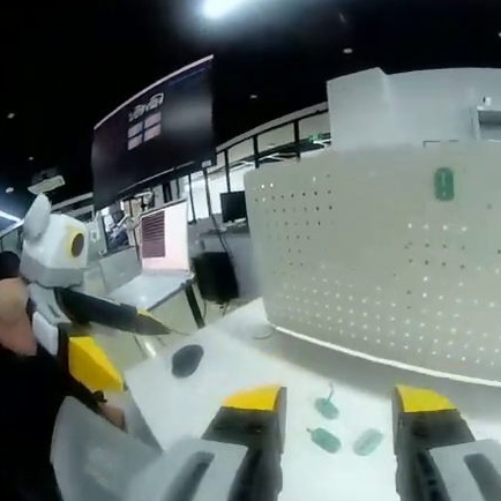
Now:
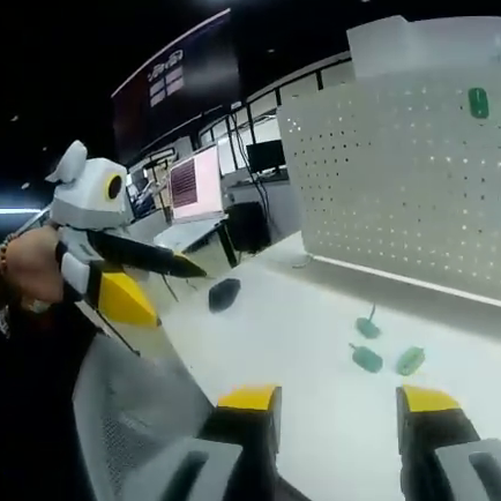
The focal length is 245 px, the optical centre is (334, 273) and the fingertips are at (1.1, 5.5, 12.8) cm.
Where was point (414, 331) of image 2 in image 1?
[372, 412]
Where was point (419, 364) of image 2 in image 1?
[377, 445]
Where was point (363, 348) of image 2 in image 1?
[321, 429]
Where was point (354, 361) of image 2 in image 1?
[314, 442]
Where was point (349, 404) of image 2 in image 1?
[309, 482]
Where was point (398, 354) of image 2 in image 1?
[356, 436]
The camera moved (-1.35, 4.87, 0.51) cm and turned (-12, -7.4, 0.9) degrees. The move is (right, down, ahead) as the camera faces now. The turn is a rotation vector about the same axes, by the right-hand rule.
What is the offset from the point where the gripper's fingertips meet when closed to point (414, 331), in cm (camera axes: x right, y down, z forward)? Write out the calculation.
Same point in image 1: (372, 412)
Lens distortion: too large to triangulate
Estimated depth ≈ 34.5 cm
Right of the camera ≈ 12.0 cm
Down from the camera ≈ 8.8 cm
From the fingertips = (right, down, depth) − fingertips = (12.0, 8.8, 34.5) − (1.1, 5.5, 12.8) = (10.9, 3.3, 21.7) cm
Would closing now pinch that exact spot? no
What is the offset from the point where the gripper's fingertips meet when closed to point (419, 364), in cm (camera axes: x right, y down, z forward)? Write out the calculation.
Same point in image 1: (377, 445)
Lens distortion: too large to triangulate
Estimated depth ≈ 29.0 cm
Right of the camera ≈ 11.0 cm
Down from the camera ≈ 11.9 cm
From the fingertips = (right, down, depth) − fingertips = (11.0, 11.9, 29.0) − (1.1, 5.5, 12.8) = (9.9, 6.4, 16.2) cm
Would closing now pinch that exact spot? no
